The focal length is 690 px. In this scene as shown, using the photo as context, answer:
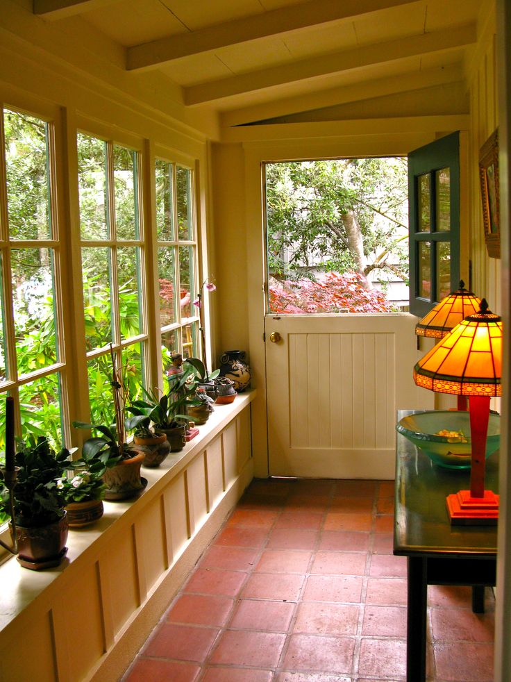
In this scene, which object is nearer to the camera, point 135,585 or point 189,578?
point 135,585

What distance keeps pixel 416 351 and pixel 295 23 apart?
2.44 meters

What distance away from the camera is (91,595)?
2494 mm

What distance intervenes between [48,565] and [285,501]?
2.57 m

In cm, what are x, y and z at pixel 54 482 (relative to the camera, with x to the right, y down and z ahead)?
(-64, 45, 217)

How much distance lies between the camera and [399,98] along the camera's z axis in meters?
4.64

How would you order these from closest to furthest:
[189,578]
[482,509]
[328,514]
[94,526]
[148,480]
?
[482,509], [94,526], [148,480], [189,578], [328,514]

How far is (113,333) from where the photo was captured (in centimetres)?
316

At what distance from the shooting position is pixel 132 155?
3.41 m

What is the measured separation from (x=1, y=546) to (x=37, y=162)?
136 centimetres

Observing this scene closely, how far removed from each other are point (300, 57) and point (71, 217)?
185 centimetres

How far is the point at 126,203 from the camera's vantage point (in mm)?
3324

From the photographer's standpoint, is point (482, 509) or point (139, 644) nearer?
point (482, 509)

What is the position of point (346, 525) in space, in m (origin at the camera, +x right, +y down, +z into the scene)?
(0.55, 1.12, 4.15)

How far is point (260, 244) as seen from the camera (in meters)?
4.84

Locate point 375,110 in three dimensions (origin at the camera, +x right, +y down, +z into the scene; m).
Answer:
(0.82, -1.57, 4.66)

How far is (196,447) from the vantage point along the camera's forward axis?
11.6 ft

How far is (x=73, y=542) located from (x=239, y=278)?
2.84 meters

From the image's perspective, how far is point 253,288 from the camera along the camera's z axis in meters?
4.88

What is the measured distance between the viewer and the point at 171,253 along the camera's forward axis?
3.96 m

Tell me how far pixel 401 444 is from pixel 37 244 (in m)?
1.67

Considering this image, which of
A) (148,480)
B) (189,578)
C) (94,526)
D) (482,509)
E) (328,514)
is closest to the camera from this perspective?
(482,509)

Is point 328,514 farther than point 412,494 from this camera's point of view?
Yes
